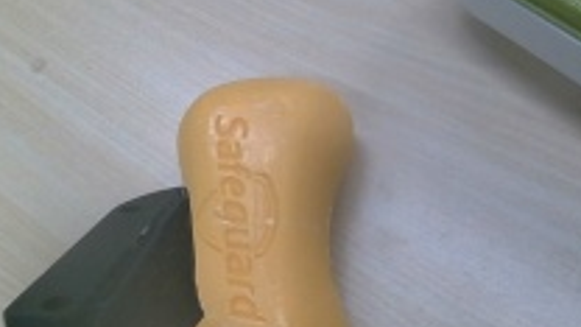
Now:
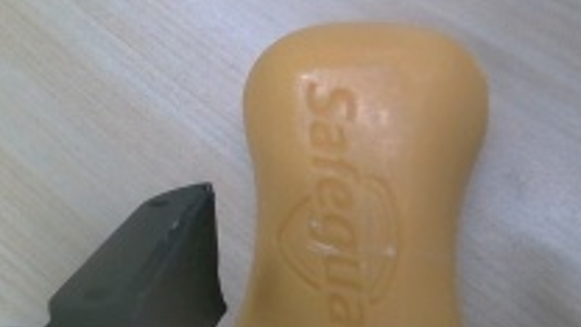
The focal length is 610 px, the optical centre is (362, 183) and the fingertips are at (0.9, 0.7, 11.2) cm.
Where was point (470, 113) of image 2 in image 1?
[335, 132]
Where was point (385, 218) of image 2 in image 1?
[266, 200]
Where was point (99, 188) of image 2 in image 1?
[74, 217]
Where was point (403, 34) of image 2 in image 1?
[287, 83]
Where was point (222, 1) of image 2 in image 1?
[170, 78]
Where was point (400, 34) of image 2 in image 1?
[283, 81]
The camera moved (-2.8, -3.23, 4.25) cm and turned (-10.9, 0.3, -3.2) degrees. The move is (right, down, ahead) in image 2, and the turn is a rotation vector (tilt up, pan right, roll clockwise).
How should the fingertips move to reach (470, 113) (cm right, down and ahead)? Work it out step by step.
In image 1: (335, 132)
Lens distortion: small
With the camera's turn undone = (335, 132) rotated by (10.9, -0.3, 3.2) degrees = (337, 10)
Shift in x = 337 - 470 = -133 px
Pixels from centre = 337 - 362 = -25 px
Depth = (focal length * move right - pixels from centre * move ahead) / shift = (610 * (-2.8) - (-25) * 4.25) / (-133) = (-1708 - (-106.25)) / (-133) = -1601.75 / (-133) = 12.0 cm
Right of the camera = (x - centre x) * depth / focal length = (470 - 362) * 12.0 / 610 = 2.1 cm
Down from the camera = (y - centre y) * depth / focal length = (113 - 183) * 12.0 / 610 = -1.4 cm
From the fingertips = (right, down, depth) - fingertips = (2.1, -1.4, 12.0) - (0.9, 0.7, 11.2) = (1.2, -2.1, 0.8) cm
Between the fingers? maybe
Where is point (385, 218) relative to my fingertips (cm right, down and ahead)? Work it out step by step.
In image 1: (266, 200)
Lens distortion: small
With the camera's turn undone = (266, 200) rotated by (10.9, -0.3, 3.2) degrees = (264, 77)
Shift in y = 77 - 218 = -141 px
Pixels from centre = 77 - 183 = -106 px
Depth = (focal length * move down - pixels from centre * move ahead) / shift = (610 * (-3.23) - (-106) * 4.25) / (-141) = (-1970.3 - (-450.5)) / (-141) = -1519.8 / (-141) = 10.8 cm
Right of the camera = (x - centre x) * depth / focal length = (385 - 362) * 10.8 / 610 = 0.4 cm
Down from the camera = (y - centre y) * depth / focal length = (218 - 183) * 10.8 / 610 = 0.6 cm
From the fingertips = (right, down, depth) - fingertips = (0.4, 0.6, 10.8) - (0.9, 0.7, 11.2) = (-0.5, -0.1, -0.4) cm
Between the fingers? yes
